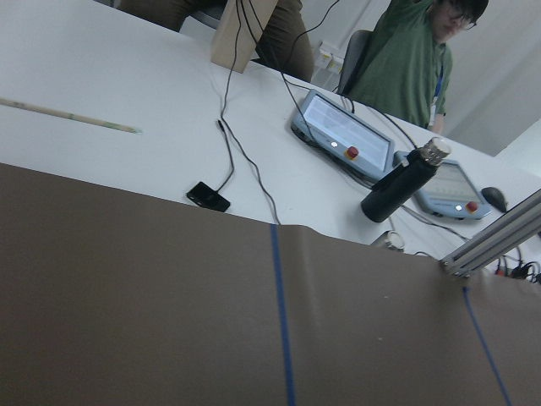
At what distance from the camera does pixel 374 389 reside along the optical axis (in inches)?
19.91

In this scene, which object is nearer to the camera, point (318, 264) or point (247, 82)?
point (318, 264)

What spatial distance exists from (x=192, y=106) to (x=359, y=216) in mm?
452

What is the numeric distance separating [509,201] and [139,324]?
1388mm

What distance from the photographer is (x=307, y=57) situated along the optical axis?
49.44 inches

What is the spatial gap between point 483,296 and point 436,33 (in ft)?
3.906

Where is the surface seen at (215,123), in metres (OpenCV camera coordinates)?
(-0.120, -0.178, 0.865)

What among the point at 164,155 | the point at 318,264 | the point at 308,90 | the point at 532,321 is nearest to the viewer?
the point at 318,264

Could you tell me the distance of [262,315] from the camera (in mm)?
496

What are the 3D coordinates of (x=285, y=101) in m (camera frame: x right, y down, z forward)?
(0.040, -0.282, 1.067)

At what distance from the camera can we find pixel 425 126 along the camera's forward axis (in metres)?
1.550

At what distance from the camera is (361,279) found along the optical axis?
617 mm

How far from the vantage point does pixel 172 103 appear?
2.751 ft

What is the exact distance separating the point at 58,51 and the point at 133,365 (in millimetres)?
663

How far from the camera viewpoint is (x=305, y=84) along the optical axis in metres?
1.188

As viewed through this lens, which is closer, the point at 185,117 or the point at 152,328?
the point at 152,328

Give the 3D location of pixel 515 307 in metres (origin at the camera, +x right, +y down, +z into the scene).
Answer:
(0.488, 0.205, 0.780)

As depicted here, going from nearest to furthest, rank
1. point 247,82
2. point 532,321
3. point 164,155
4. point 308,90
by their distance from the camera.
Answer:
point 164,155
point 532,321
point 247,82
point 308,90

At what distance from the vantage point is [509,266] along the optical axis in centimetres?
106.5

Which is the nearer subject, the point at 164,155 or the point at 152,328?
the point at 152,328

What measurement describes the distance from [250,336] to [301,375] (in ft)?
0.251

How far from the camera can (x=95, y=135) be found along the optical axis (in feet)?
2.240

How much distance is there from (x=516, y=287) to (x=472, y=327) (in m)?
0.241
